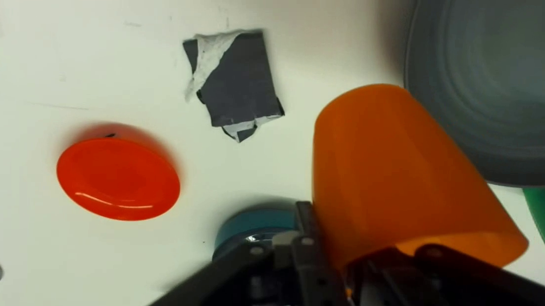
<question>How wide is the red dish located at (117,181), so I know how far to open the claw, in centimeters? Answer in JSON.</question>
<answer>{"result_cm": 9.5}</answer>
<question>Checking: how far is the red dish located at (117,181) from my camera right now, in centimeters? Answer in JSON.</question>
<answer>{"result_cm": 29.8}</answer>
